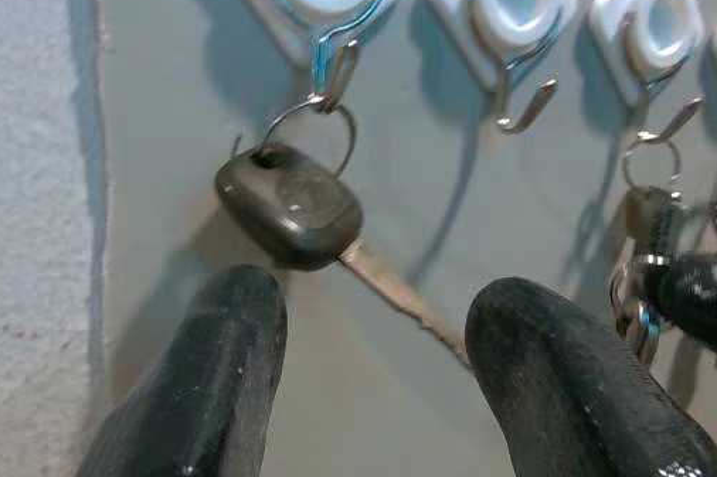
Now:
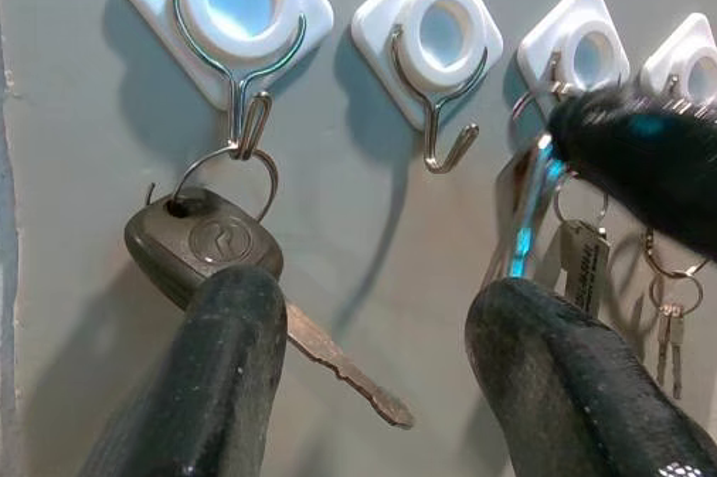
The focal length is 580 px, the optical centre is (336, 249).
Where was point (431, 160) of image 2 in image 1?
[503, 121]
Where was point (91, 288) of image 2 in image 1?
[175, 240]
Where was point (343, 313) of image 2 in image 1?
[413, 274]
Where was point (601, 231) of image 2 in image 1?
[674, 195]
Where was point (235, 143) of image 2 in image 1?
[319, 96]
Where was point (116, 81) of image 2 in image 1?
[203, 36]
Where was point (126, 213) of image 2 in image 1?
[210, 167]
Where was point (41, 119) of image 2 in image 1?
[132, 73]
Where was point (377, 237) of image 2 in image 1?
[448, 198]
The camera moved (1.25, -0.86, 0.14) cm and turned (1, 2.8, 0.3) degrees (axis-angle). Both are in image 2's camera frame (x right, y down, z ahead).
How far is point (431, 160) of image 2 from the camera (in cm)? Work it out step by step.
Match in image 1: (503, 121)
Lens distortion: small
Without the rotation = (503, 121) rotated by (-1, -2.8, -0.3) degrees = (472, 132)
Disparity in x = 472 - 431 = 41 px
Pixels from centre = 472 - 336 = 136 px
Depth = (focal length * move right - pixels from centre * move ahead) / disparity = (580 * 1.25 - 136 * 0.14) / 41 = (725 - 19.04) / 41 = 705.96 / 41 = 17.2 cm
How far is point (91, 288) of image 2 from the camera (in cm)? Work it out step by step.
Match in image 1: (175, 240)
Lens distortion: small
Without the rotation = (175, 240) rotated by (-1, -2.8, -0.3) degrees = (144, 251)
Disparity in x = 144 - 91 = 53 px
Pixels from centre = 144 - 336 = -192 px
Depth = (focal length * move right - pixels from centre * move ahead) / disparity = (580 * 1.25 - (-192) * 0.14) / 53 = (725 - (-26.88)) / 53 = 751.88 / 53 = 14.2 cm
